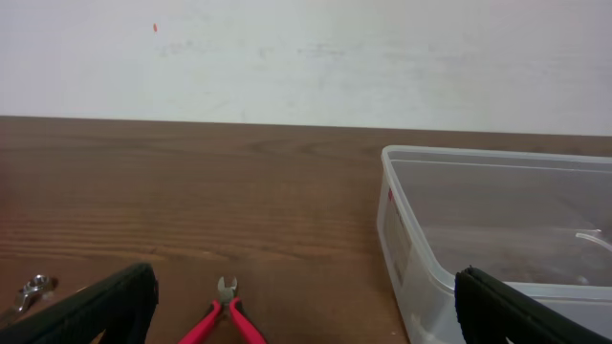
The point at (104, 102) appears at a camera distance of 22.3 inches.
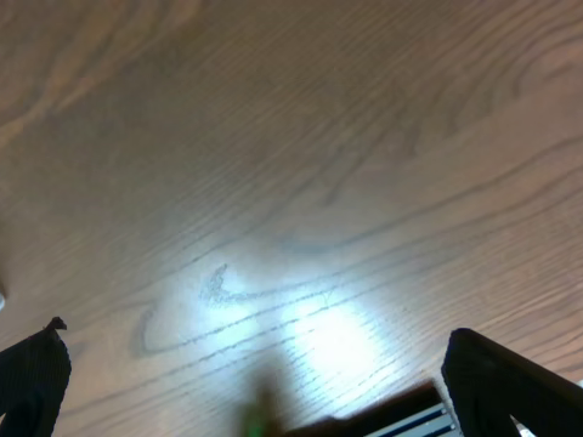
The point at (555, 311) appears at a camera distance of 14.6 inches.
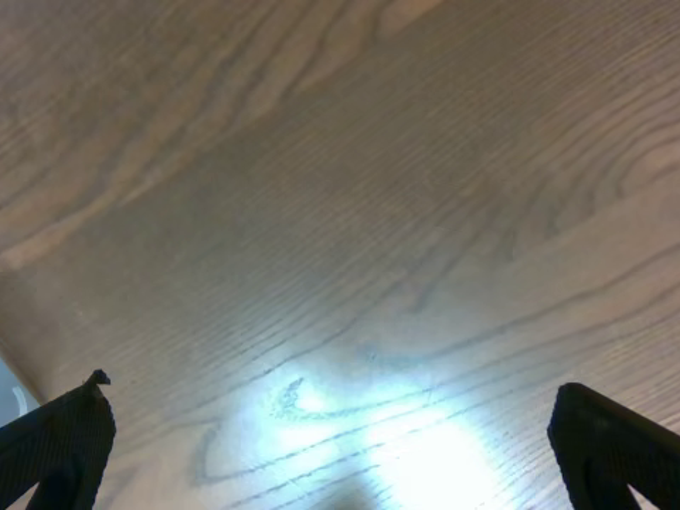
The point at (631, 272) appears at a camera distance of 13.2 inches.
